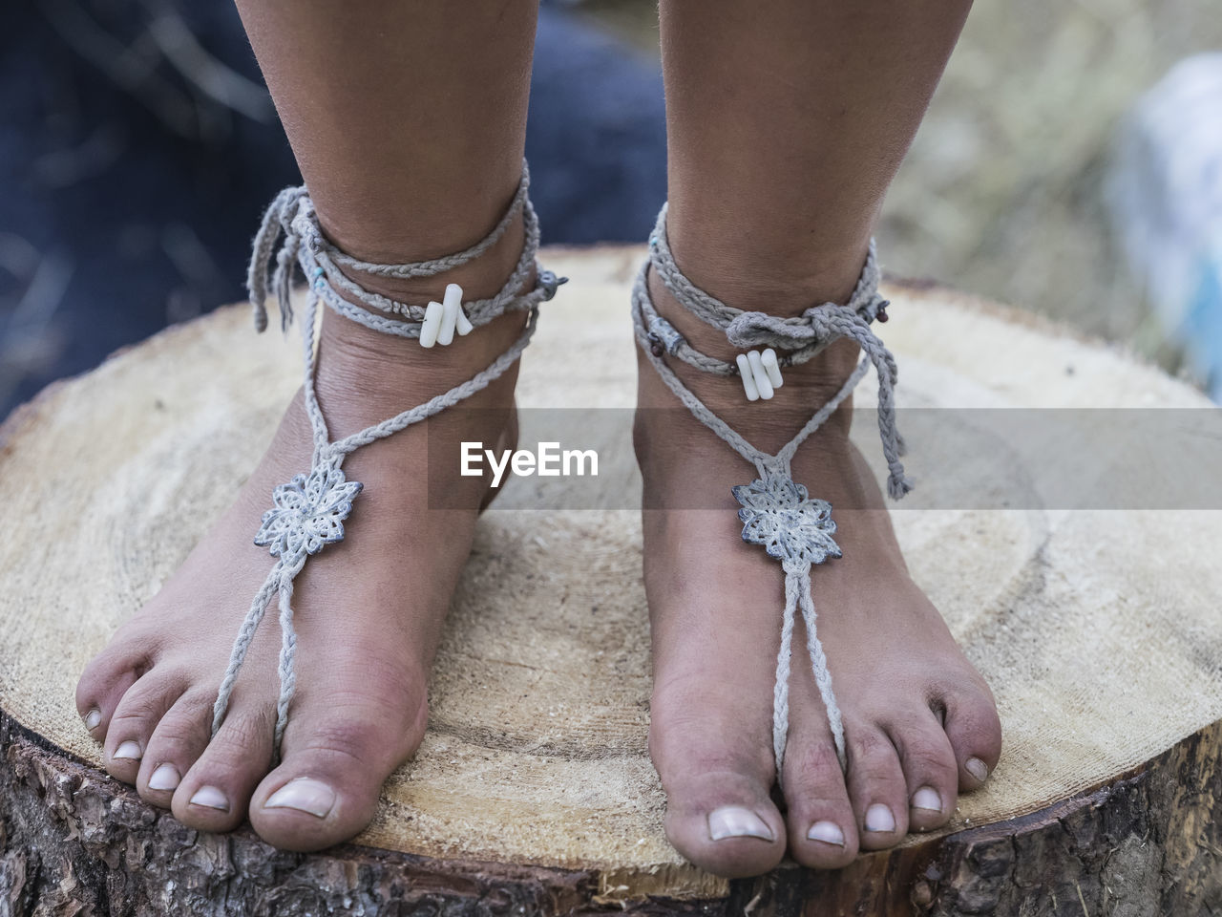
Q1. What distance separates the crocheted barefoot sandal seen at (428, 324) from the camera, in millimeters? Just the number.
A1. 447

